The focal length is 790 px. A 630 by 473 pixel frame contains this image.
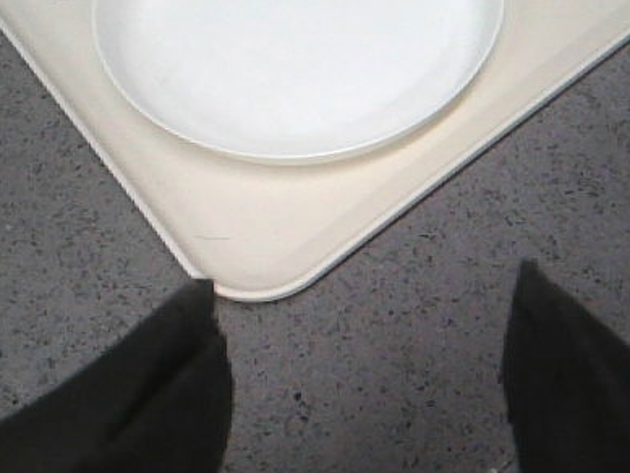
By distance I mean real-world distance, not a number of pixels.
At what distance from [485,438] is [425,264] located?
66 millimetres

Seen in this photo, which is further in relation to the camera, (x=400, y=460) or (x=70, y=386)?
(x=400, y=460)

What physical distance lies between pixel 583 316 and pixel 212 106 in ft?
0.865

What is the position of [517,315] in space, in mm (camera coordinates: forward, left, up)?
(117, -30, -12)

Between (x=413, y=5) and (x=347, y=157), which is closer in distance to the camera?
(x=347, y=157)

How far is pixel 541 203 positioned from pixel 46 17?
0.802 feet

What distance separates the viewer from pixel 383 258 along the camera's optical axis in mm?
307

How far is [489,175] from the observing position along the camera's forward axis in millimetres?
318

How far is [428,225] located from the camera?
311 mm

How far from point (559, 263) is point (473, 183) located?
46 millimetres

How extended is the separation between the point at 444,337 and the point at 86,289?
13.7 cm

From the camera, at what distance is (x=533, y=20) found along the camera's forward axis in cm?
35.0

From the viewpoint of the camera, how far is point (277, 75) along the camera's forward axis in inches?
13.73

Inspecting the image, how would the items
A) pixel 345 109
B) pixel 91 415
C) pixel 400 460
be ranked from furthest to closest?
1. pixel 345 109
2. pixel 400 460
3. pixel 91 415

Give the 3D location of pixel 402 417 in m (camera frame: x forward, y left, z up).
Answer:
(0.280, -0.030, -0.062)

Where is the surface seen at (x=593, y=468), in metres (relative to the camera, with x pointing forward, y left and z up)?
(0.090, -0.031, -0.026)

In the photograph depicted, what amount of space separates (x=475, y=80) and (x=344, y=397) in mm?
148

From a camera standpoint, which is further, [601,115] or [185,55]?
[185,55]

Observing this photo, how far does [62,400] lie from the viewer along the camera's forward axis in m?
0.086

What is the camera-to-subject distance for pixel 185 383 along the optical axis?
3.88 inches

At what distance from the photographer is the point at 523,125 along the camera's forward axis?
327mm

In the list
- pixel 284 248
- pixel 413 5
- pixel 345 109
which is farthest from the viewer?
pixel 413 5

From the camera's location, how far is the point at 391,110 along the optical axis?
0.334 meters
